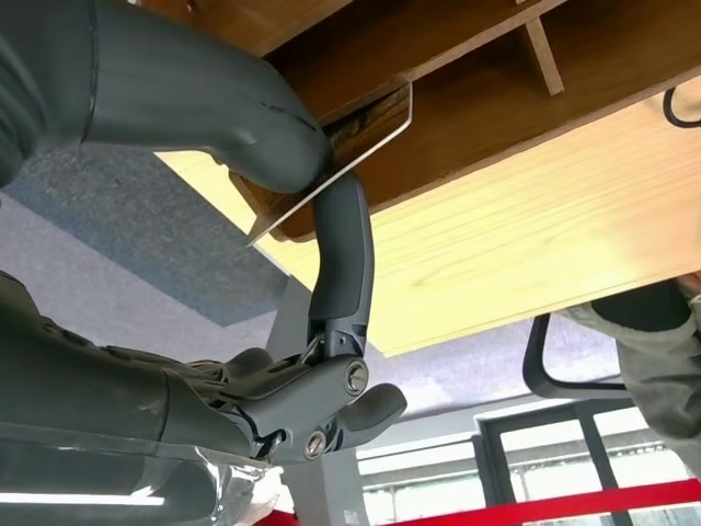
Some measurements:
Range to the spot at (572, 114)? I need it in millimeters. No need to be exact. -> 135 millimeters
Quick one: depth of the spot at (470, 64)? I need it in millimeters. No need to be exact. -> 164 millimeters
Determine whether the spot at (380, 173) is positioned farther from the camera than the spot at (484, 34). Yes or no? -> yes
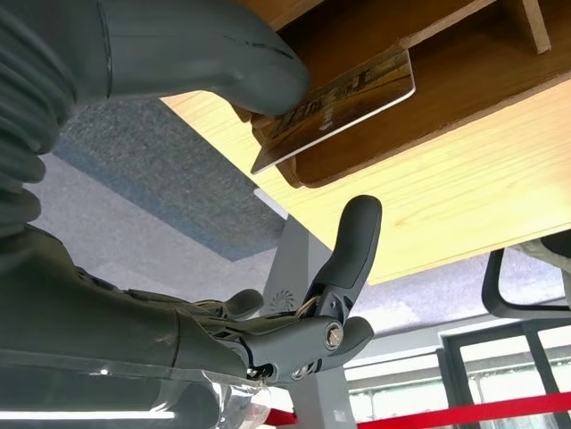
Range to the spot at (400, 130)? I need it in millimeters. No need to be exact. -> 141 millimeters
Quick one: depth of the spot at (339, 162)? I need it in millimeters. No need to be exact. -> 150 millimeters
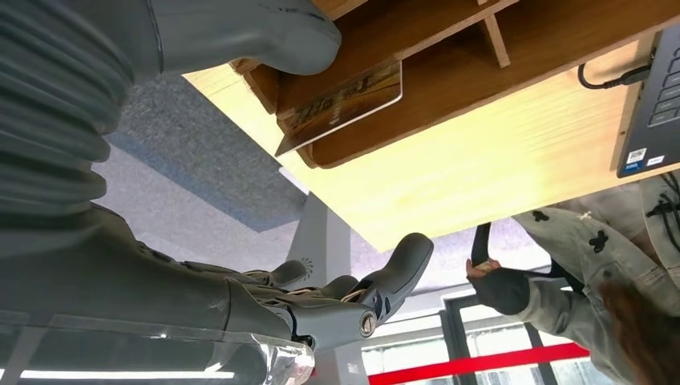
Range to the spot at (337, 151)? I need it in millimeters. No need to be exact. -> 172 millimeters
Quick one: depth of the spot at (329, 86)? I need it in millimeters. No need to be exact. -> 159 millimeters
